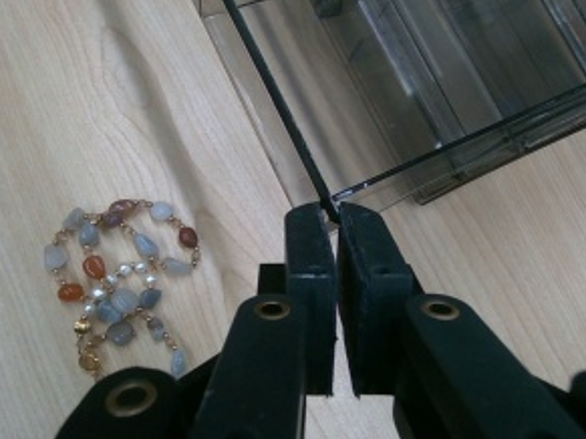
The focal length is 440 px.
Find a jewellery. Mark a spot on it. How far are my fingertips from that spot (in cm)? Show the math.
Where the fingertips would meet: at (325, 236), depth ≈ 11.2 cm
Jewellery: at (111, 303), depth ≈ 17.2 cm
Ahead = object depth - fingertip depth = 17.2 - 11.2 = 6.0 cm
Right of the fingertips ≈ -7.9 cm
Down from the fingertips ≈ 3.0 cm
Straight-line distance = √(ahead² + right² + down²) = √(6.0² + (-7.9)² + 3.0²) = 10.4 cm
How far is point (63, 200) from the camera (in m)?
0.18
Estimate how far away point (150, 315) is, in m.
0.18
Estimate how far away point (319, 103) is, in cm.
21.7
